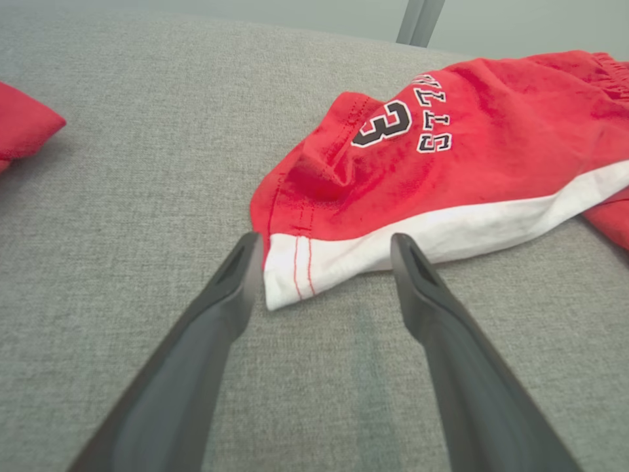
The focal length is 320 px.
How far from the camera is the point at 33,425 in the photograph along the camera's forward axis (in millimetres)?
92

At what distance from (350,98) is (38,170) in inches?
6.41

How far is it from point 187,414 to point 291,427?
0.054 m

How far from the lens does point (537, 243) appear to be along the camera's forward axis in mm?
165

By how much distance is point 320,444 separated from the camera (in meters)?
0.103

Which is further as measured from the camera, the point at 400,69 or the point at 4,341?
the point at 400,69

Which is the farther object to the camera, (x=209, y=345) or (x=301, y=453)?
(x=301, y=453)

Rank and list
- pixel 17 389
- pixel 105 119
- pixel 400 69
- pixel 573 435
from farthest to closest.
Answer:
pixel 400 69 → pixel 105 119 → pixel 573 435 → pixel 17 389

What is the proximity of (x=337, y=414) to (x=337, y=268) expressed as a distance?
0.049 metres

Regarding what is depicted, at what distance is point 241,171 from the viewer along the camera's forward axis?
0.162 metres

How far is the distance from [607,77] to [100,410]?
1.175 feet

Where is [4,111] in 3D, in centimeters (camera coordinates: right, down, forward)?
(-13.1, -5.3, 12.9)

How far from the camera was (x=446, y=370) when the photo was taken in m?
0.067

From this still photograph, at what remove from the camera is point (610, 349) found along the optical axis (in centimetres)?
13.8

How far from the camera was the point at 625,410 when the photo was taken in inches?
4.94

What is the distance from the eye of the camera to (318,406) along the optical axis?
10.9 centimetres

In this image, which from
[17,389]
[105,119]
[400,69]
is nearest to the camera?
[17,389]

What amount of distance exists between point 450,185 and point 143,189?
5.47 inches

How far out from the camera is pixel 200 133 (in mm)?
174

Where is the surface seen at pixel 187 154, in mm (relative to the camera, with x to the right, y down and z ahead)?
(-65, -42, 163)

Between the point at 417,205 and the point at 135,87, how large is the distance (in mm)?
182

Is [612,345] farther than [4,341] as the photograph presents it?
Yes

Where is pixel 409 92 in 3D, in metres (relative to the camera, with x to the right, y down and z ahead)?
(0.046, -0.069, 0.151)
